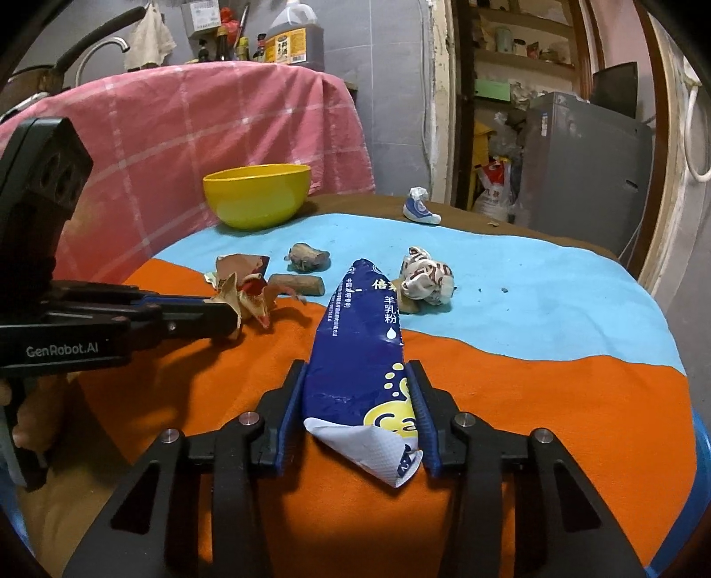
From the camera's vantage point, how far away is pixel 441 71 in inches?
18.51

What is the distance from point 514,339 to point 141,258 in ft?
1.28

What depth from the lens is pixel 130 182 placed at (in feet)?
0.71

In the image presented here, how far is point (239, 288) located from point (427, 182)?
2.103 ft

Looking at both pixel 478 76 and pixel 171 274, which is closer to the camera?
pixel 171 274

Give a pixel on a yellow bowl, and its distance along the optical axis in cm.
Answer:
[258, 196], 26.2 cm

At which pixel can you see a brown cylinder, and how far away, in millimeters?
[298, 285], 185 millimeters

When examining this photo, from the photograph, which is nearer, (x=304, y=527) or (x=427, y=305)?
(x=304, y=527)

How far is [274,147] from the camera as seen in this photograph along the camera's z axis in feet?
1.32

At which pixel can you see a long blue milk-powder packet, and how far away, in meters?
(356,320), 0.142 meters

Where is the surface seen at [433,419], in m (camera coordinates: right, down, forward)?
(0.026, 0.039, 0.078)

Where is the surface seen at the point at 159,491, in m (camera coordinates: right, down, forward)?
(-0.048, 0.048, 0.041)

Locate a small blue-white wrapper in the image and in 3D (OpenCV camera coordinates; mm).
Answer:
(420, 207), at (67, -87, 253)

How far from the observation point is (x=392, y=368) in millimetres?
113

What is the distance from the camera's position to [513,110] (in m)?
1.04

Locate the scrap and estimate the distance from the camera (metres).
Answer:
(253, 298), 0.142 metres

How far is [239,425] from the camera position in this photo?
0.07 meters

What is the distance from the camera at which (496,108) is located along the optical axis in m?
1.15

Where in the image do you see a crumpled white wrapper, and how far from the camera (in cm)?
(427, 280), 16.3 cm

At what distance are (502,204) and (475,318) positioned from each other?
1.48 meters

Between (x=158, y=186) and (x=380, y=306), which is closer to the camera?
(x=380, y=306)

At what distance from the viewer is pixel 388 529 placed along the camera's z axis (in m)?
0.06

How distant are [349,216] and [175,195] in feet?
0.76
